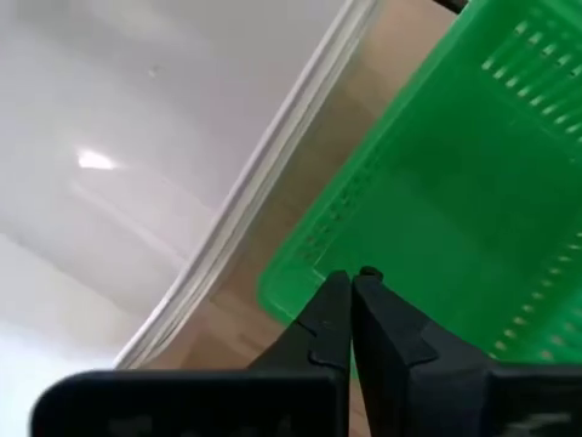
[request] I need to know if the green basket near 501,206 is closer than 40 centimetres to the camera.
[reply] yes
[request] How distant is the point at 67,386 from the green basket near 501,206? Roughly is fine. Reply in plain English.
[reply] Straight-line distance, the green basket near 501,206 to the point at 67,386: 22 centimetres.
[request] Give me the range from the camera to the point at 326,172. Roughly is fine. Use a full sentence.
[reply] Along the camera's viewing axis, the point at 326,172 is 25 centimetres out.
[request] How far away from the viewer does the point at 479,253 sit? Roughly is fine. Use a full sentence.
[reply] In camera coordinates, the point at 479,253 has a depth of 21 centimetres.
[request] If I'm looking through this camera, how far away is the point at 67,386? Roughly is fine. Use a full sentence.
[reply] From the lens, the point at 67,386 is about 4 centimetres away.
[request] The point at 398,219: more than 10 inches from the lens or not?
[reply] no
